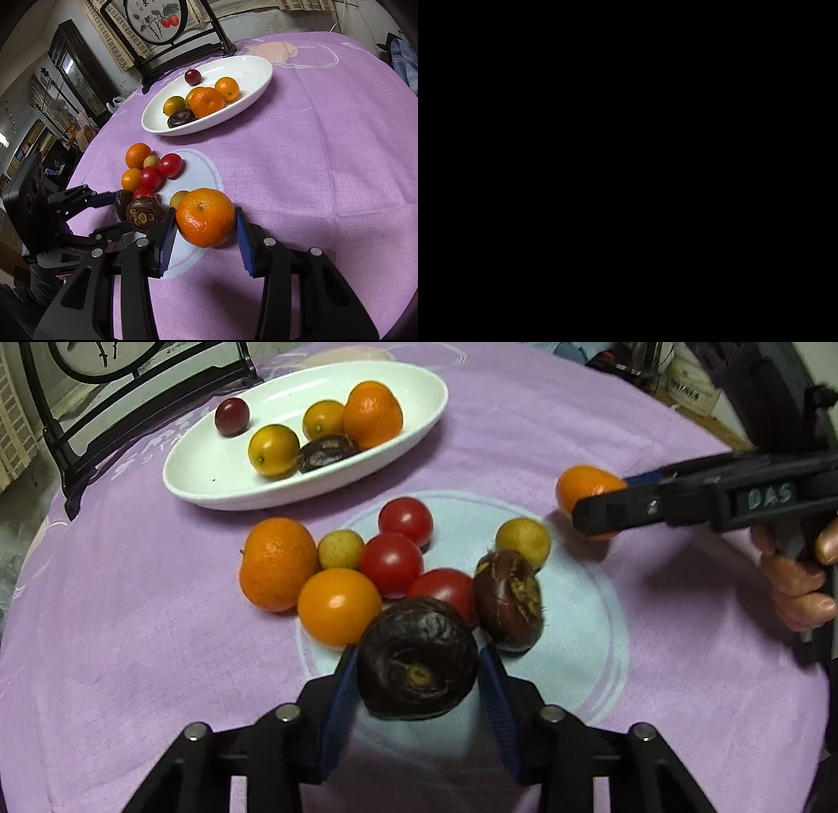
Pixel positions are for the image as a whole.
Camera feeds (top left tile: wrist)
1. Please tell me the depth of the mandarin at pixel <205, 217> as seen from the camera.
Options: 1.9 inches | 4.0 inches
4.0 inches
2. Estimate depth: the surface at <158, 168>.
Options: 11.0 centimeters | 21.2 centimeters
21.2 centimeters
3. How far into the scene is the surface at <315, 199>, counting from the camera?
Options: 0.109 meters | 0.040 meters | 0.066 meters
0.109 meters
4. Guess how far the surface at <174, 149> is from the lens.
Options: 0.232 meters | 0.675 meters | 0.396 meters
0.232 meters
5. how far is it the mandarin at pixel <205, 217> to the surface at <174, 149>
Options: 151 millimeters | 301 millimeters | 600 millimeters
151 millimeters
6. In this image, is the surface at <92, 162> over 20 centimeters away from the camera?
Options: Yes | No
Yes
